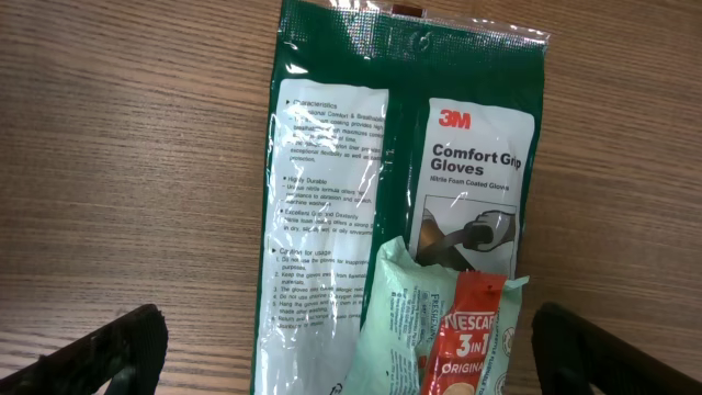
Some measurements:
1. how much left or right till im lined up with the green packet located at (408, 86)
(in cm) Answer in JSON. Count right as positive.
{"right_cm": 2.8}
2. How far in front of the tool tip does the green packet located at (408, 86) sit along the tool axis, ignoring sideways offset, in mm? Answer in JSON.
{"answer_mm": 106}
